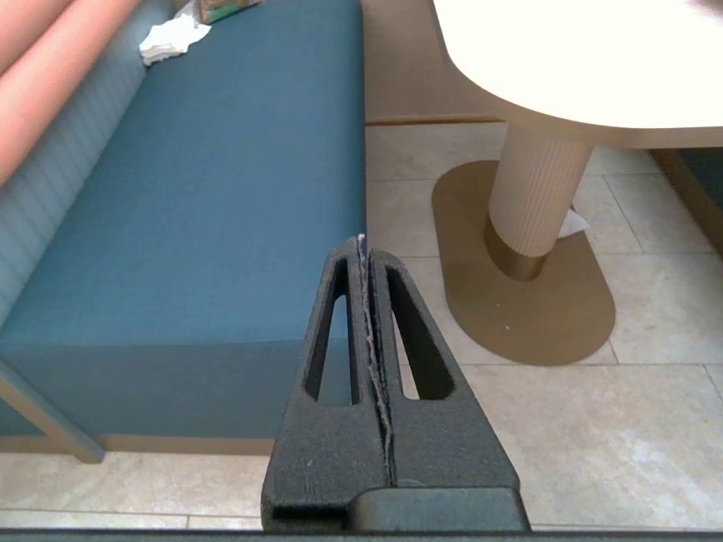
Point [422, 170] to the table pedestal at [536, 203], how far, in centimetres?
The actual distance between point [422, 170] and the table pedestal at [536, 203] is close to 48.9 centimeters.
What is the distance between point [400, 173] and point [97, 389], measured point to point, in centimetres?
The actual distance between point [400, 173] and point [97, 389] is close to 103.3 centimeters.
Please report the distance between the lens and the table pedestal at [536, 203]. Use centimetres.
The table pedestal at [536, 203] has a depth from the camera of 106.0 centimeters.
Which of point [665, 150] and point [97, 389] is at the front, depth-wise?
Between point [665, 150] and point [97, 389], the one closer to the camera is point [97, 389].
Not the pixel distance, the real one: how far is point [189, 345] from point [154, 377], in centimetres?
A straight line from point [189, 345] to point [154, 377] would be 10.7 centimeters long.
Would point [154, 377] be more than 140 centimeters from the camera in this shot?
no
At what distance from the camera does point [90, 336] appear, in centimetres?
The camera is separated from point [90, 336] by 60.9 centimeters.
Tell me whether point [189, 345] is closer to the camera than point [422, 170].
yes
